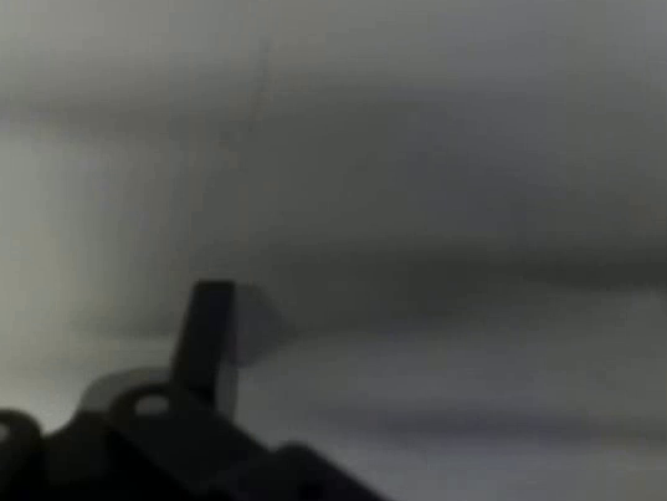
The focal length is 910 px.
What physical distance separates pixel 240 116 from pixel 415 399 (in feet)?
0.209

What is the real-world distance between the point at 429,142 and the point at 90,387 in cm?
7.7

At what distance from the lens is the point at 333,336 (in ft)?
0.568

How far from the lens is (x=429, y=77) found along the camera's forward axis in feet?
0.546

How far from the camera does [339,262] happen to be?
17.0cm

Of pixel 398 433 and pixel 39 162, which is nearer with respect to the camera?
pixel 39 162

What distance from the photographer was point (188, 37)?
0.520 ft

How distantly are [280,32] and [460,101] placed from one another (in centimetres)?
3.6

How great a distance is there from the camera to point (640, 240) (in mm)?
179

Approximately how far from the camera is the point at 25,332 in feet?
0.538

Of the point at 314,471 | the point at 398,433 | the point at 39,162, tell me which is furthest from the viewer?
the point at 398,433

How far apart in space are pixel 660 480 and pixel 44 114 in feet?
0.458

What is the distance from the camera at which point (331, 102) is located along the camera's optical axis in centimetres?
16.5

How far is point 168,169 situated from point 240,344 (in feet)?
0.116

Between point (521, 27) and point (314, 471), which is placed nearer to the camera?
point (314, 471)

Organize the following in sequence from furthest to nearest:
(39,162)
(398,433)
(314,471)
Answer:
(398,433), (39,162), (314,471)

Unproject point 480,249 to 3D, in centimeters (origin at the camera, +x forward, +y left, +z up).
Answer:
(17.4, -2.8, 0.0)

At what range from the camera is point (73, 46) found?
156 millimetres

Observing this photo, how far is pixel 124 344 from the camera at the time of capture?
16.7cm

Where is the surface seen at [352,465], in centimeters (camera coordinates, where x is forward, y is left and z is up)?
(17.8, -0.3, -4.1)

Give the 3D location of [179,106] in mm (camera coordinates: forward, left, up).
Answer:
(161, 28, 26)

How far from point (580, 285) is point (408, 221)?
3.7 centimetres
